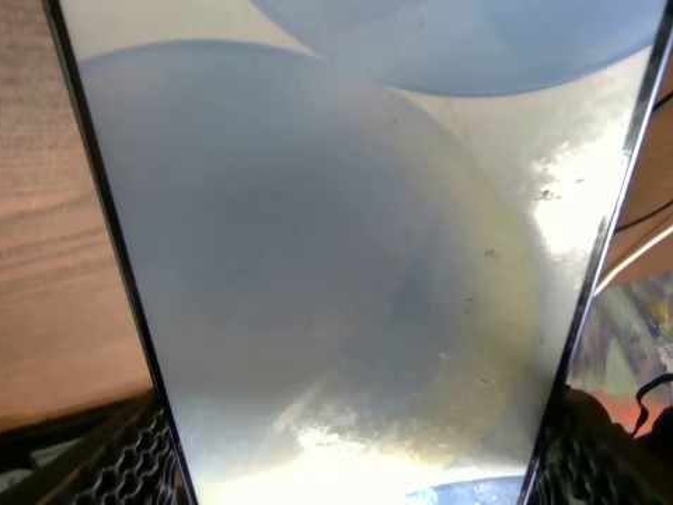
**How far is the point at 233,246 to the point at 555,406? In cm, please.**
6.8

**Figure out whether the point at 83,169 or the point at 495,379 is nearer the camera.**
point at 495,379

**Check whether the distance from the camera to the point at 415,417 exceeds 4 centimeters. Yes or no?**
yes

**In this image, is the point at 603,215 over 10 centimeters away from the camera? Yes or no?**
no

